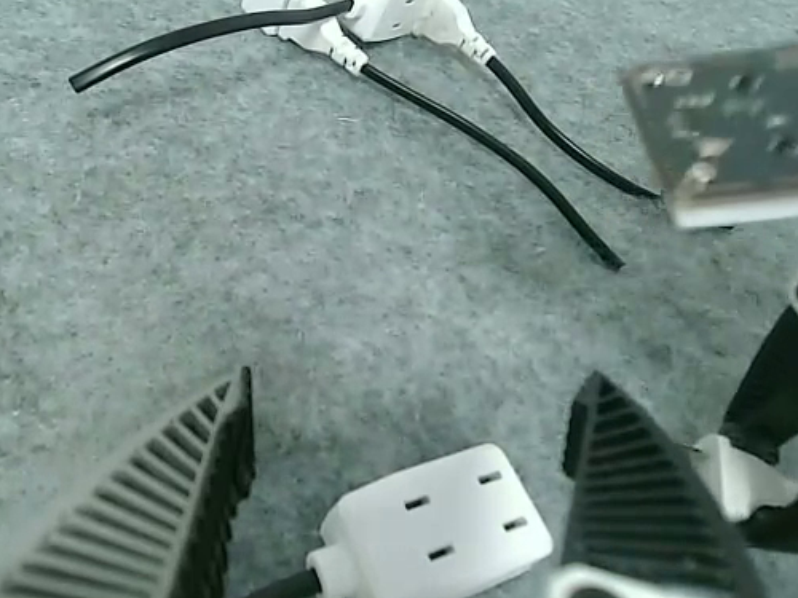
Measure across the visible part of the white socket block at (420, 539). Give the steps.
True size ~ 5.7 cm
Opposite edges: (319, 583), (527, 494)
Apparent size = sqrt((527 - 319)**2 + (583 - 494)**2) = 226 px
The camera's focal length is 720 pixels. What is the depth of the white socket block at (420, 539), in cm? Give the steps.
Depth = focal length * true size / apparent size = 720 * 5.7 / 226 = 18.2 cm
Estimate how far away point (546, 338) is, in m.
0.239
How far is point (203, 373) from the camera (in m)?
0.198
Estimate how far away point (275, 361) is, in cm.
20.7
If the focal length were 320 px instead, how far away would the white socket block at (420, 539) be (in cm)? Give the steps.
Depth = focal length * true size / apparent size = 320 * 5.7 / 226 = 8.1 cm
